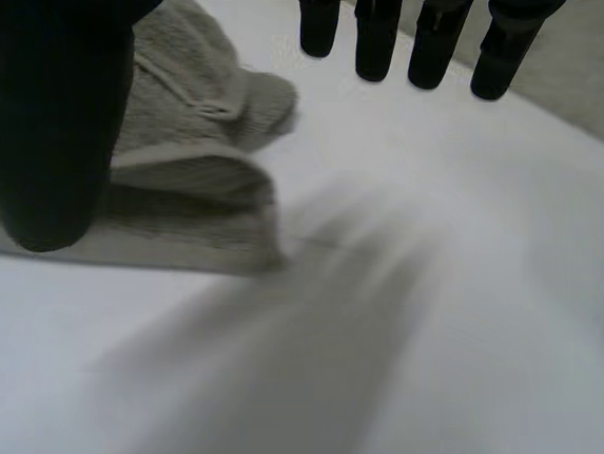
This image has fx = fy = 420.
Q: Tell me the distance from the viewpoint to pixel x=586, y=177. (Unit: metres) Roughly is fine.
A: Pixel x=586, y=177 sits about 0.44 metres away.
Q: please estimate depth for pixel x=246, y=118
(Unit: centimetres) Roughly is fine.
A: Roughly 29 centimetres from the viewpoint.
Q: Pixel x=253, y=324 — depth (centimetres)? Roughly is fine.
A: Its depth is about 19 centimetres.
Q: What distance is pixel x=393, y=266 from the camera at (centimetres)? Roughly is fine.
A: 25 centimetres, roughly.
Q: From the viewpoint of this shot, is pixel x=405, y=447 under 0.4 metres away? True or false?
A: true
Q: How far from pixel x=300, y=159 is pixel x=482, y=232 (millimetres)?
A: The distance is about 141 millimetres.
